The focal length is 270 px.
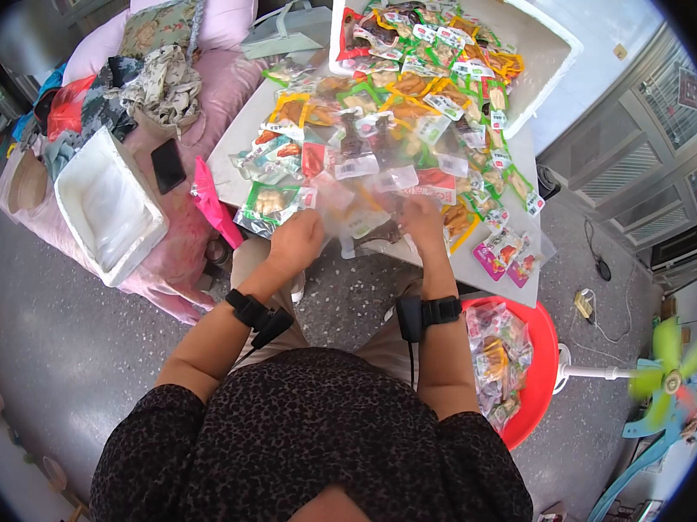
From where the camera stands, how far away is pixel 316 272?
93.9 centimetres

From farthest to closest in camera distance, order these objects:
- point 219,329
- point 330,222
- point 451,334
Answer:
point 330,222 → point 451,334 → point 219,329

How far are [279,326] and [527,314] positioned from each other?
96.7 cm

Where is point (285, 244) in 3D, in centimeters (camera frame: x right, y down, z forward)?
(-8.7, -2.3, 36.4)

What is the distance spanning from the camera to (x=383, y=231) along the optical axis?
1.527 feet

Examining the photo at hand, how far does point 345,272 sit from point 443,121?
620mm

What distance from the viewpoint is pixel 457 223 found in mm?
506

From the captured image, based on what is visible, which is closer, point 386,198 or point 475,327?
point 386,198

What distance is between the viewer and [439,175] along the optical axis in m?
0.491

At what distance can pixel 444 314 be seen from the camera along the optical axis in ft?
1.171

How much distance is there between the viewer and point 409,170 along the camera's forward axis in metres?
0.467

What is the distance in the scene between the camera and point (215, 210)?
0.469 metres

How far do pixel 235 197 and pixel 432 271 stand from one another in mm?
383

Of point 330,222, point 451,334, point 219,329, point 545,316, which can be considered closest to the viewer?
point 219,329

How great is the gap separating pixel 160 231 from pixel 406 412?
54.5 cm

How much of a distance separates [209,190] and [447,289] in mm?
469

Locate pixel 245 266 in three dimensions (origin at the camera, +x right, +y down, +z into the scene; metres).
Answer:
(-0.196, 0.009, 0.481)

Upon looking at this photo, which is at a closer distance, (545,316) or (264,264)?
(264,264)

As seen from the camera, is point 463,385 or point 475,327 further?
point 475,327

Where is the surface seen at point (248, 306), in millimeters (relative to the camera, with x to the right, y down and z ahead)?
(-131, 60, 331)

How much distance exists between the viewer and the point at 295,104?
19.31 inches

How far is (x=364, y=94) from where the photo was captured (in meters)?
0.498

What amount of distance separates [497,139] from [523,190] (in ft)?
0.483
